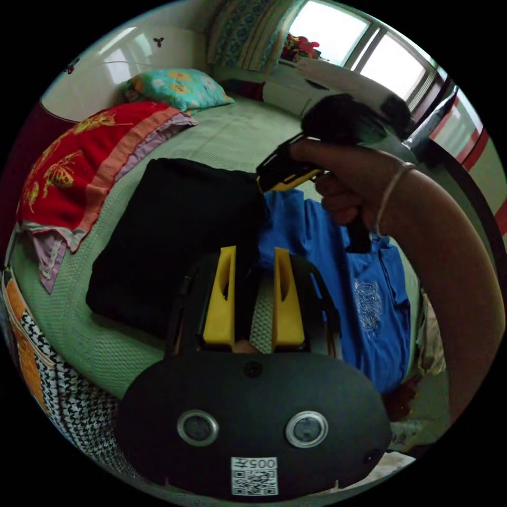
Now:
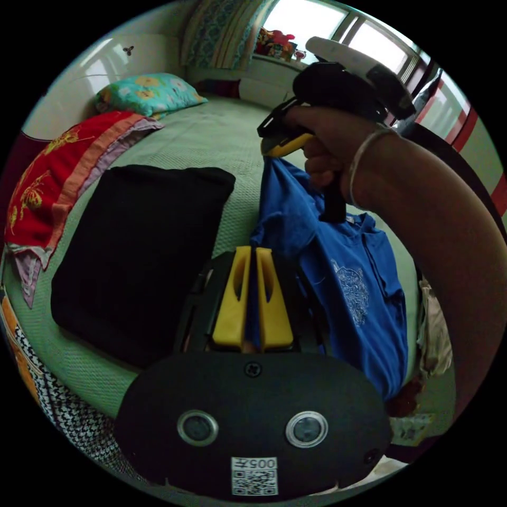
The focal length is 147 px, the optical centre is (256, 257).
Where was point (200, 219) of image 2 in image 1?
[255, 219]
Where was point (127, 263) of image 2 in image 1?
[186, 252]
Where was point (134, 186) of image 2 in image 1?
[184, 180]
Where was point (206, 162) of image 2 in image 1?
[247, 166]
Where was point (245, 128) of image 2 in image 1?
[275, 134]
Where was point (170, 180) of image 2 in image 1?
[222, 179]
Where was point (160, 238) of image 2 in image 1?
[220, 232]
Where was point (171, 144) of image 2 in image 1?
[210, 143]
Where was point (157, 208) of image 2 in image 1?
[213, 204]
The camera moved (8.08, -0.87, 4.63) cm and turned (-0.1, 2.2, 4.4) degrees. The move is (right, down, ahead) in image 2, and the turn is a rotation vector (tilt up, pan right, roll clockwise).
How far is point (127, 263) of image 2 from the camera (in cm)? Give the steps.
Same point in image 1: (186, 252)
Lens distortion: too large to triangulate
Depth ≈ 18.4 cm
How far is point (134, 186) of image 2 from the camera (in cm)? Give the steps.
Same point in image 1: (184, 180)
Lens distortion: too large to triangulate
Depth ≈ 23.6 cm
